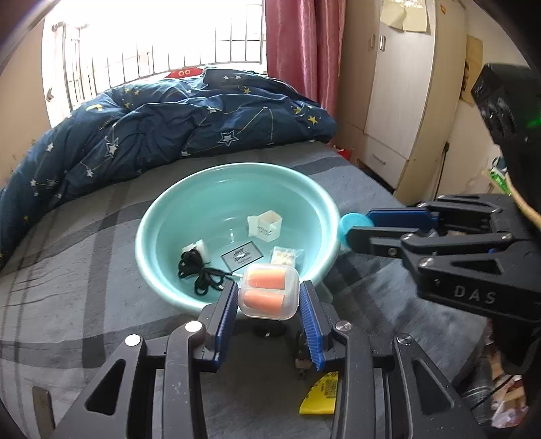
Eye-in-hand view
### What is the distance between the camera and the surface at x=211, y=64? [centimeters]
Maybe 124.8 centimeters.

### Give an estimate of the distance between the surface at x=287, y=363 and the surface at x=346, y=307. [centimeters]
I'd say 11.2 centimeters.

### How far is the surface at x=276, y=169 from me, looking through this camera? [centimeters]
33.8 centimeters from the camera.

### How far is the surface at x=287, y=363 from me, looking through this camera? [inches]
The camera is 8.5 inches from the surface at x=287, y=363.

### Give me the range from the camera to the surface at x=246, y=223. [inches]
14.7 inches.

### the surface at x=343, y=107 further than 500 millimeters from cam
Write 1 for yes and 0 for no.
1

